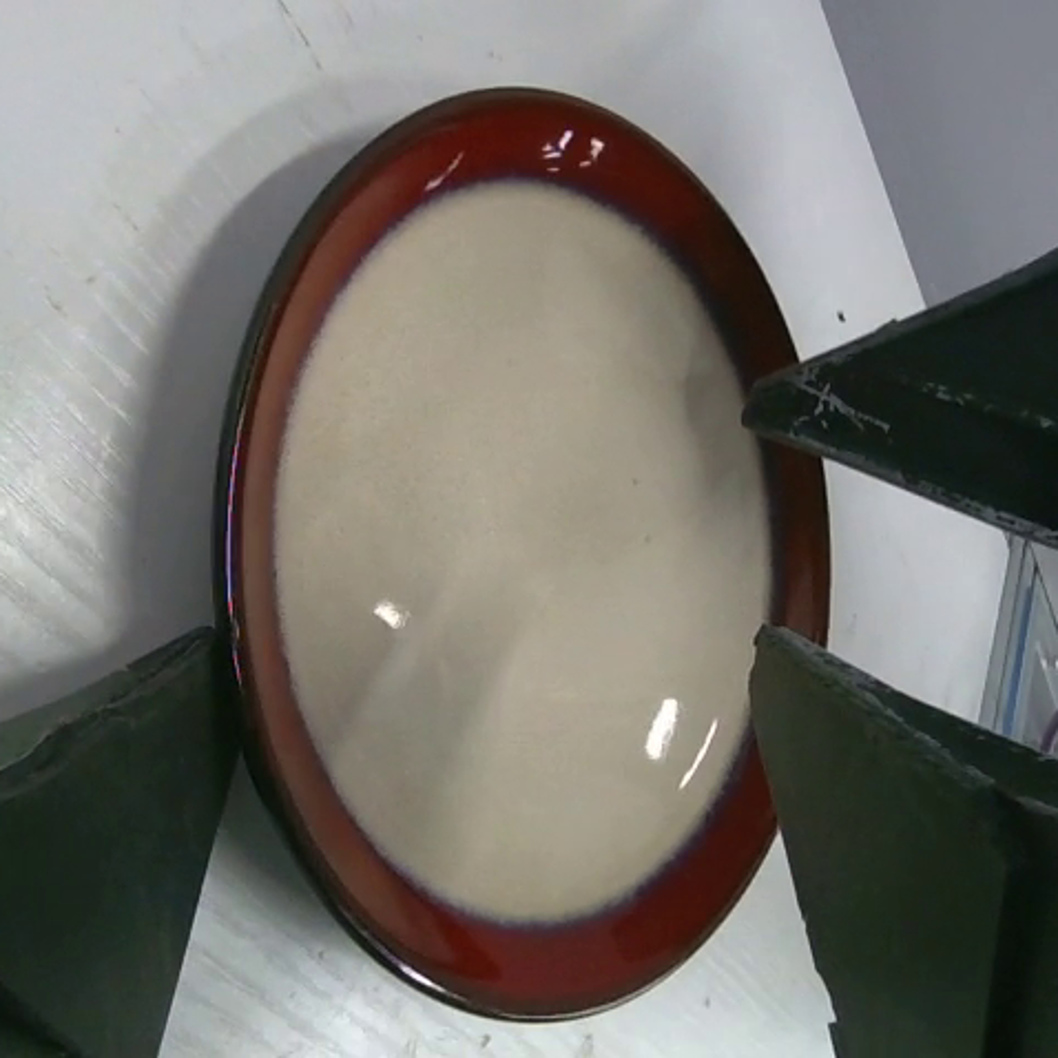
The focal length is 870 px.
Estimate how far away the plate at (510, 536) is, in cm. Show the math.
Actual size ≈ 19.4 cm
Opposite edges: (523, 89), (523, 1017)
Apparent size = 1017 - 89 = 928 px
Distance = focal length · actual size / apparent size = 870 · 19.4 / 928 = 18.2 cm
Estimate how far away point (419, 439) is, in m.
0.184
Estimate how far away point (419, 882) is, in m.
0.172
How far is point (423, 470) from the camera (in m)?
0.184
